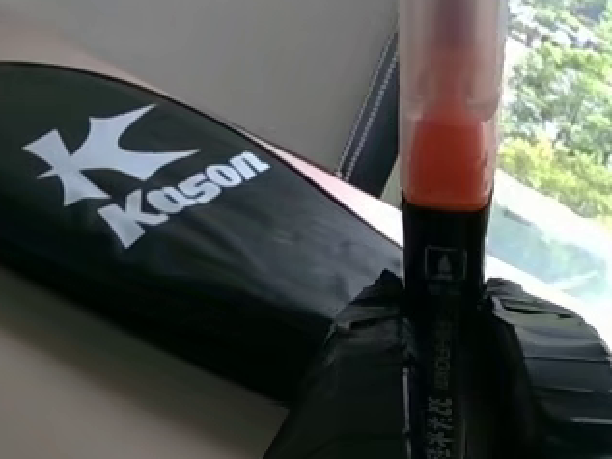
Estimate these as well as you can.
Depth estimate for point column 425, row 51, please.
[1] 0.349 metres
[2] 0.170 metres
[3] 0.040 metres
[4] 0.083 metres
[4]
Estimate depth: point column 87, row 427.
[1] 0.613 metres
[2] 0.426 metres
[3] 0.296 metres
[3]
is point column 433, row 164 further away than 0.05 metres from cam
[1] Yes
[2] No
[1]
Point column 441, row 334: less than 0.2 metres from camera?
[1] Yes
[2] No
[1]
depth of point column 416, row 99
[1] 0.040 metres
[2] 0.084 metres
[2]
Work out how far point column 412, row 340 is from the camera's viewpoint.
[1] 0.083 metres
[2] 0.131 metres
[1]
